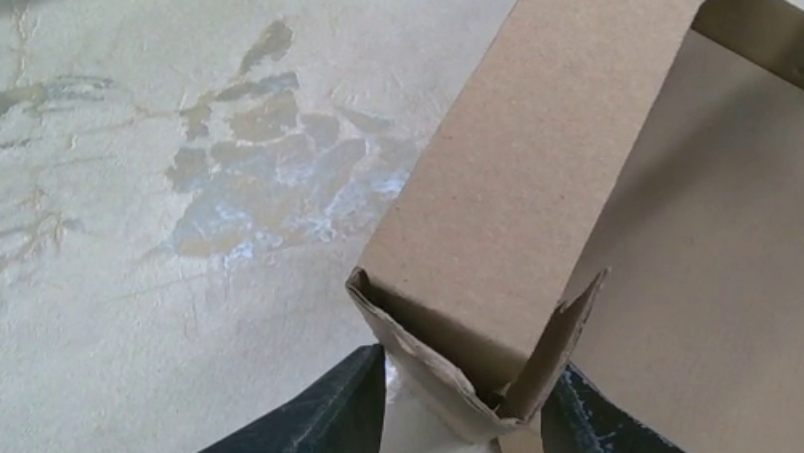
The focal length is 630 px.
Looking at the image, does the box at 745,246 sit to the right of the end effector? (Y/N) Y
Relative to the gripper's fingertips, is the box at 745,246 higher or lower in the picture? higher
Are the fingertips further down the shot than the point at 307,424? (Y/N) N
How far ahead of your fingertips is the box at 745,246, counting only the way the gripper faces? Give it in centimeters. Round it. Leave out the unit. 10
